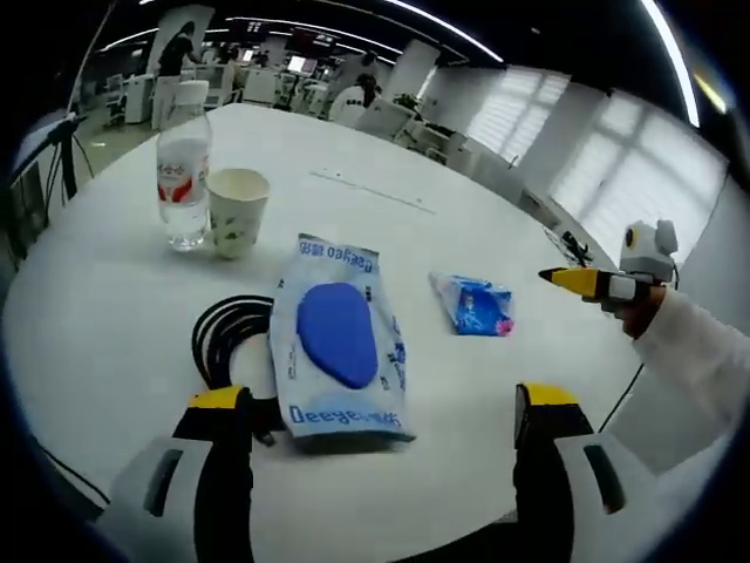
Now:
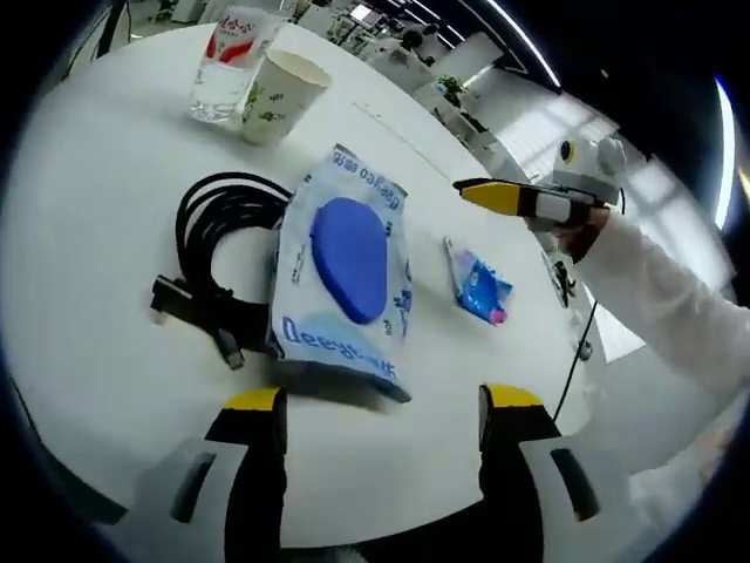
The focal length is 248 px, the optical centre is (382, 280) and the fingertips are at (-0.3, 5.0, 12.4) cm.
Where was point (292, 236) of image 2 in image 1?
[281, 341]
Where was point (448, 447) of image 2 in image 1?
[463, 473]
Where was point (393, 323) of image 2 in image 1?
[389, 378]
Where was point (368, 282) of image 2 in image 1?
[358, 350]
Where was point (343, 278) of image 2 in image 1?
[334, 357]
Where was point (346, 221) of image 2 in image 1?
[325, 305]
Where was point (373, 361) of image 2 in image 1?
[375, 416]
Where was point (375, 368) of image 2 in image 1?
[376, 423]
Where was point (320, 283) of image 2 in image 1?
[315, 368]
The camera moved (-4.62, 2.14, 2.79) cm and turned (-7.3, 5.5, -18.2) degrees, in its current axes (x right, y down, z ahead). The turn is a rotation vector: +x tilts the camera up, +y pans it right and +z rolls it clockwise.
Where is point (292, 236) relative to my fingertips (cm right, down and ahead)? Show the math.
Match in image 1: (281, 341)
Lens distortion: too large to triangulate
Estimated depth ≈ 14.0 cm
Right of the camera ≈ -5.4 cm
Down from the camera ≈ -2.6 cm
Offset = (right, down, depth) - fingertips = (-5.4, -2.6, 14.0) - (-0.3, 5.0, 12.4) = (-5.1, -7.6, 1.6) cm
Between the fingers? no
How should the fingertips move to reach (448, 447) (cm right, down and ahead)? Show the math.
Match in image 1: (463, 473)
Lens distortion: too large to triangulate
Estimated depth ≈ 18.5 cm
Right of the camera ≈ 6.0 cm
Down from the camera ≈ 15.4 cm
Offset = (right, down, depth) - fingertips = (6.0, 15.4, 18.5) - (-0.3, 5.0, 12.4) = (6.3, 10.4, 6.1) cm
Between the fingers? no
